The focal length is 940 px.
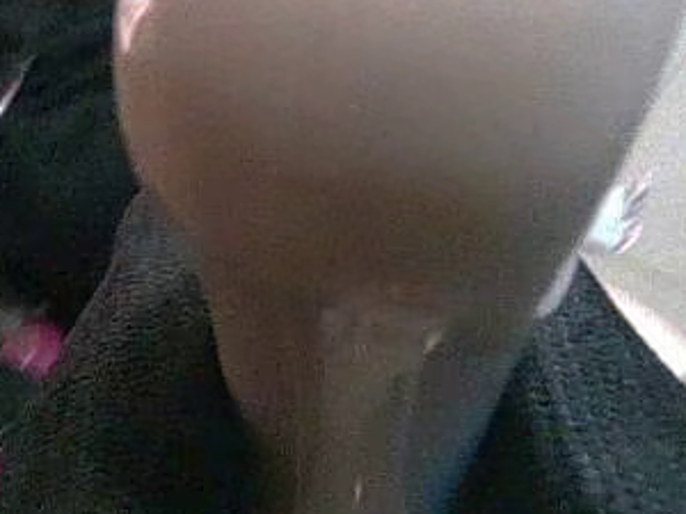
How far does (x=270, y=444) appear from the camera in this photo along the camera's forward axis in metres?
0.065

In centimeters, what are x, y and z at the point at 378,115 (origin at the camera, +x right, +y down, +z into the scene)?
(0.2, -0.8, 5.5)

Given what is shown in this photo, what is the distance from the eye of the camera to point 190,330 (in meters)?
0.066

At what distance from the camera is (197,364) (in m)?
0.065

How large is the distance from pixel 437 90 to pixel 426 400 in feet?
0.066

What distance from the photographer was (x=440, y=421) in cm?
6.3

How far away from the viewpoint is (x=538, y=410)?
2.69 inches

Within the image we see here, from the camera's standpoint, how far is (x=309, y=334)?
0.190ft

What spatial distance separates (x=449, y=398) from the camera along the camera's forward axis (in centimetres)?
6.2

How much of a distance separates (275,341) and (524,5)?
2.5 centimetres

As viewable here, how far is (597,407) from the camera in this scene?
6.8 centimetres

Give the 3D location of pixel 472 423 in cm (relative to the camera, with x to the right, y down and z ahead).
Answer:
(0.8, 1.1, 6.5)

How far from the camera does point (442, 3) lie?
52 millimetres

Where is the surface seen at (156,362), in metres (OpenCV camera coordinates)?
(-0.013, 0.007, 0.064)
